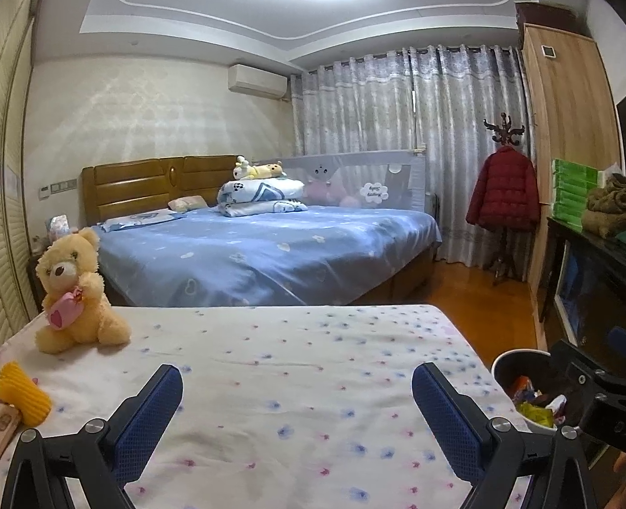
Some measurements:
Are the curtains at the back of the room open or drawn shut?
The curtains are drawn shut.
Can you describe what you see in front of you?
I see a bedroom with a large bed covered in blue bedding, a white surface with a spotted pattern nearer to me holding a plush bear, grey curtains, and a red jacket on a stand.
Depth-wise, which is further back, the spot at pixel (67, 335) or the spot at pixel (346, 213)?
the spot at pixel (346, 213)
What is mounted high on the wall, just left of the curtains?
It is a white air conditioner.
The spot at pixel (281, 461) is it farther from camera than the point located at (77, 292)?
no
depth of the point located at (293, 383)
about 0.313 metres
